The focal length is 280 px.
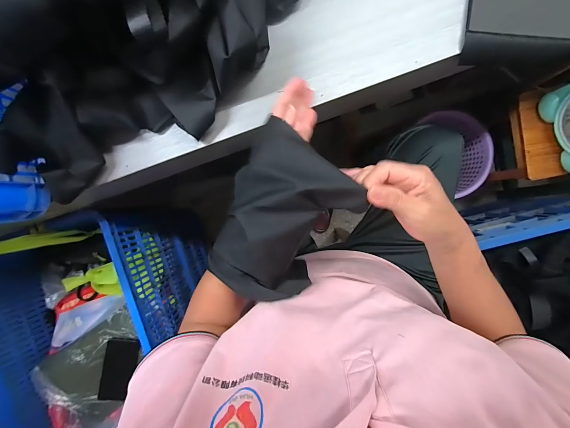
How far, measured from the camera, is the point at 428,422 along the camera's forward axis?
20.6 centimetres

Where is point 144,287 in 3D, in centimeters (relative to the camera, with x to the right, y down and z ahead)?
(-35.4, 18.6, 70.8)

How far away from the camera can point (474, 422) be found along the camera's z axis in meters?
0.208

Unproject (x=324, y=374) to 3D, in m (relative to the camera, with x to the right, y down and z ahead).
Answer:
(0.037, 0.150, 0.262)

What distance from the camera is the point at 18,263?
2.468ft

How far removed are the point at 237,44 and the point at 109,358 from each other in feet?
2.704

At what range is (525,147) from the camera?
27.75 inches

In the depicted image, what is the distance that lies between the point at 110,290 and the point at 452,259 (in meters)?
0.875

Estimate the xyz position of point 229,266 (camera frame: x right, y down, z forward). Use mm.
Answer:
(-72, 68, 362)

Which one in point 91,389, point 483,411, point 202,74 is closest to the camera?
point 483,411

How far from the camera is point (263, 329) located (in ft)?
1.000

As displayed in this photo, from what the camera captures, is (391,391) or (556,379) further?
(556,379)

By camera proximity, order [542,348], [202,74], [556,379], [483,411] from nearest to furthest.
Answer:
[483,411], [556,379], [542,348], [202,74]

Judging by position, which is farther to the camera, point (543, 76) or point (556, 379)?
point (543, 76)

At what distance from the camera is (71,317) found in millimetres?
781

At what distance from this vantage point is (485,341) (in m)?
0.284

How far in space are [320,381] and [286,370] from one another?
33 mm

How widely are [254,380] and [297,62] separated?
0.435m

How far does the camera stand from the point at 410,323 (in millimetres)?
305

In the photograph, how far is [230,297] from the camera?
0.391 m

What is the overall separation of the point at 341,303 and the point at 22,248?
676 mm

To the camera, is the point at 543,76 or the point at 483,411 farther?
the point at 543,76

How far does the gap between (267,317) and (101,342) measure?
652mm
